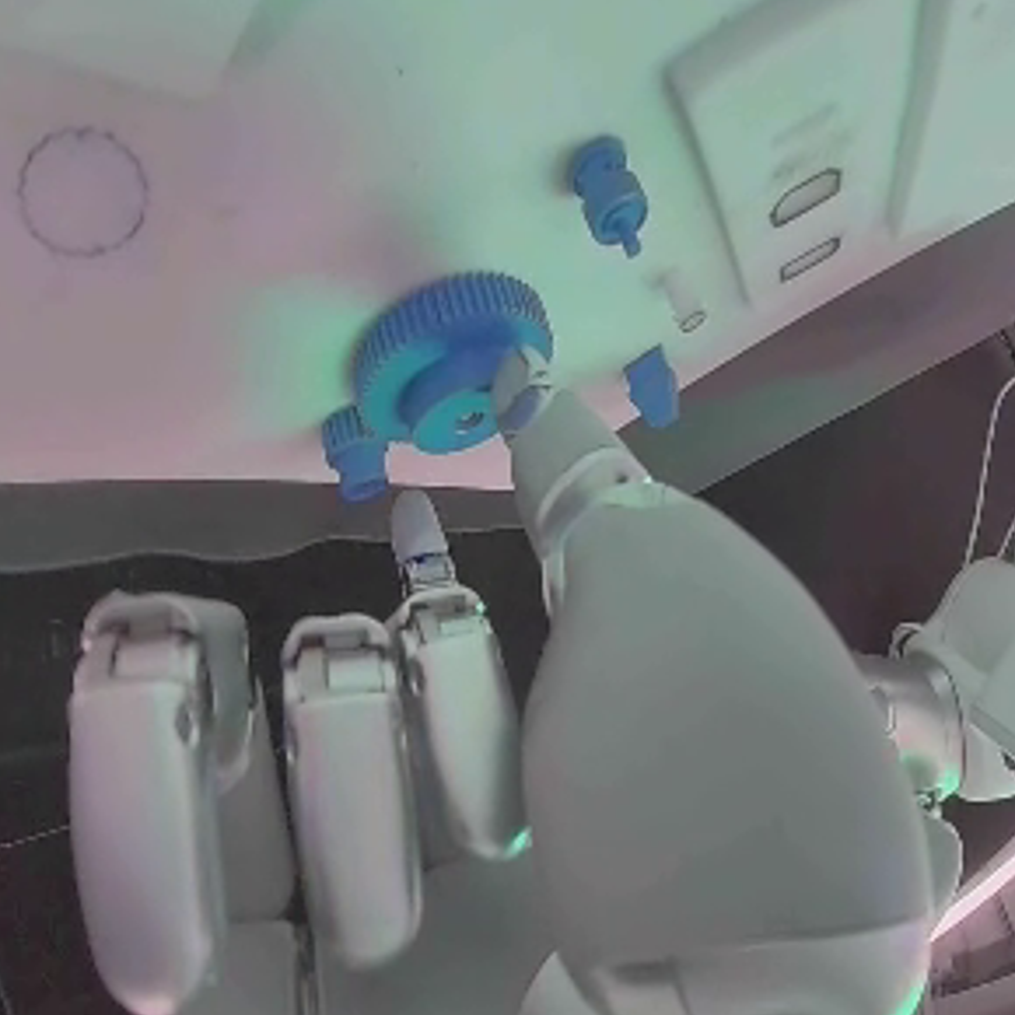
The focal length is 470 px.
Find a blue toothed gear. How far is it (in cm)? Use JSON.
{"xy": [425, 372], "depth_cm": 11.9}
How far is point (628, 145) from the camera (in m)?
0.090
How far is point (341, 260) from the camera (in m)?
0.089
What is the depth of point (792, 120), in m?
0.085
